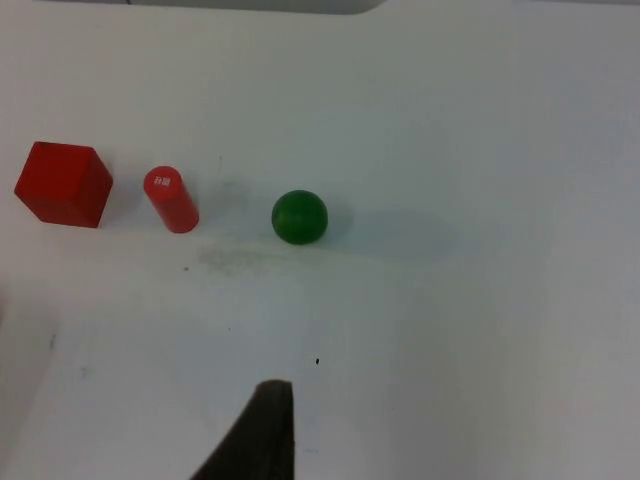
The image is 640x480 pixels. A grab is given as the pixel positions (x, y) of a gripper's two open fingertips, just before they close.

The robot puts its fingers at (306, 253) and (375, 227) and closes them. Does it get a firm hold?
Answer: No

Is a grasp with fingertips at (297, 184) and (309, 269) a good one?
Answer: Yes

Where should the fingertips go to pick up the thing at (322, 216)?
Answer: [[260, 231], [340, 219]]

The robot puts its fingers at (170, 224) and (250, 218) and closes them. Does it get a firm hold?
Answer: No

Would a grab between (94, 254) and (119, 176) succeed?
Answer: No

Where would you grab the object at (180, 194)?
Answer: [[143, 216], [202, 189]]

